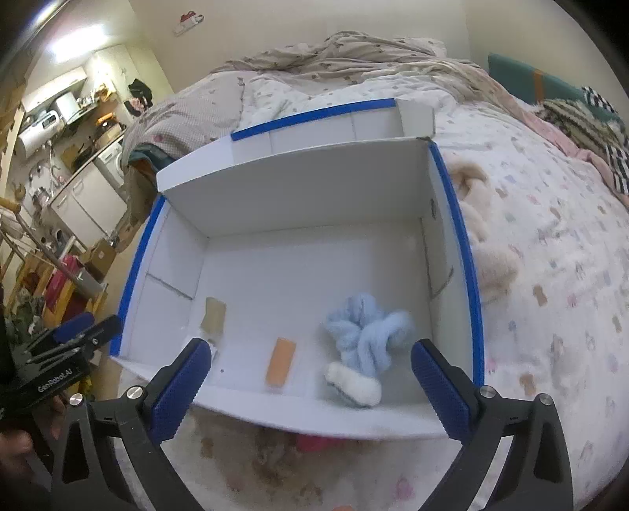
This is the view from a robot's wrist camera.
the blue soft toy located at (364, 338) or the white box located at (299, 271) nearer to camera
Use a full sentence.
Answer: Of the blue soft toy located at (364, 338) and the white box located at (299, 271), the one in front from the camera's view is the blue soft toy.
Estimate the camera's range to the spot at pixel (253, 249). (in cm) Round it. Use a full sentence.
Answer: Looking through the camera, the spot at pixel (253, 249) is about 34 centimetres away.
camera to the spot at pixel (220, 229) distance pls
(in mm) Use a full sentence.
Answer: The distance between the lens and the spot at pixel (220, 229) is 348 millimetres.
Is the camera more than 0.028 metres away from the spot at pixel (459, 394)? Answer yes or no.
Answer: yes
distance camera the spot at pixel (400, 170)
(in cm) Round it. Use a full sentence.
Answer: The spot at pixel (400, 170) appears at a camera distance of 22 centimetres.
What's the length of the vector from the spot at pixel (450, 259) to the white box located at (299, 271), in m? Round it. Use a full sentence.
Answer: The 3D distance between the spot at pixel (450, 259) and the white box located at (299, 271) comes to 0.18 metres.
